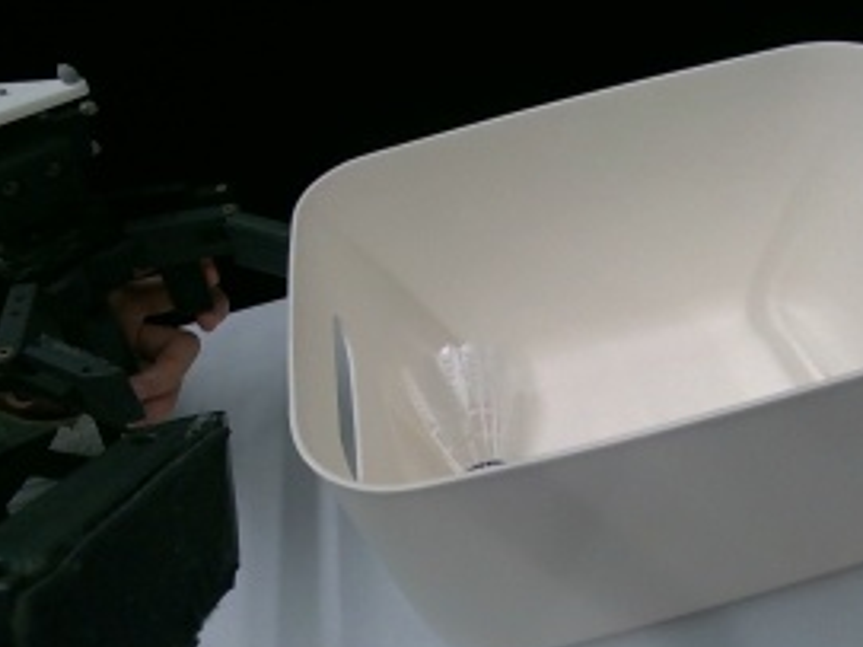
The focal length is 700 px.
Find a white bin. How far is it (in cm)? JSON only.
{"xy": [718, 320], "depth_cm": 40.2}
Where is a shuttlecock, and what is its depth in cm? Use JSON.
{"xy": [472, 409], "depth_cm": 33.5}
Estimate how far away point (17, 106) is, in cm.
25.0
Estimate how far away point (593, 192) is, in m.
0.340
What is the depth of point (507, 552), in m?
0.213
